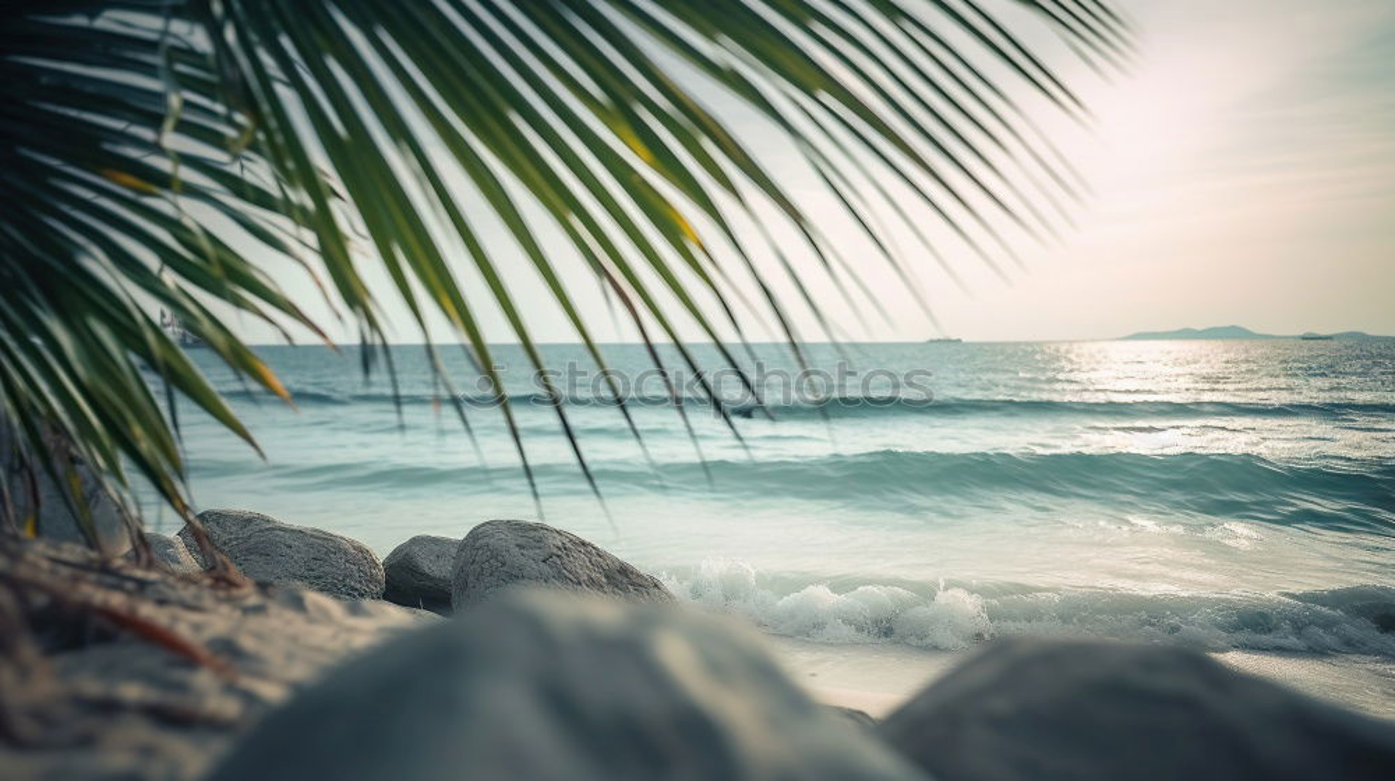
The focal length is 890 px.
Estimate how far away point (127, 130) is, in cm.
155.0
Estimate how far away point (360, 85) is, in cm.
145.4
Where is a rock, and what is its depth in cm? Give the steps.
Position in the image: (543, 565)
Edges: (456, 554), (663, 585)
Size in pixels = √((663 - 456)² + (585 - 554)²) = 209 px
True size ≈ 68.0 cm
Distance = focal length · true size / size in pixels = 890 · 68.0 / 209 = 289.6 cm
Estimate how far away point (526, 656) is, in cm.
141.3
